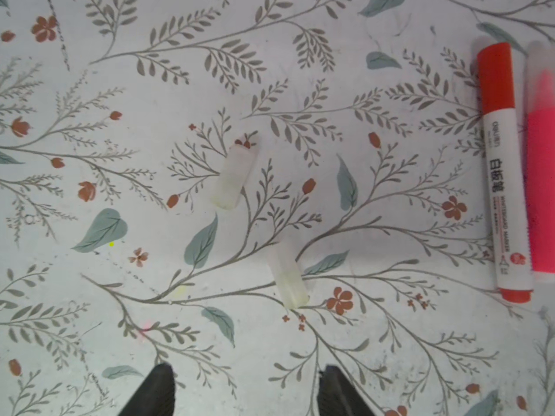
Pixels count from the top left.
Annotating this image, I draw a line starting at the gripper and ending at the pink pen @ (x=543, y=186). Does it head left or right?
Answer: right
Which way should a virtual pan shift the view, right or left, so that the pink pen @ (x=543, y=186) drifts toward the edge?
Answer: left
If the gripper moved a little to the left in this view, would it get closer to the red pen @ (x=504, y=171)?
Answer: no
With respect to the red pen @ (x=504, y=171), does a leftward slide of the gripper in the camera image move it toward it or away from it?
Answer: away from it
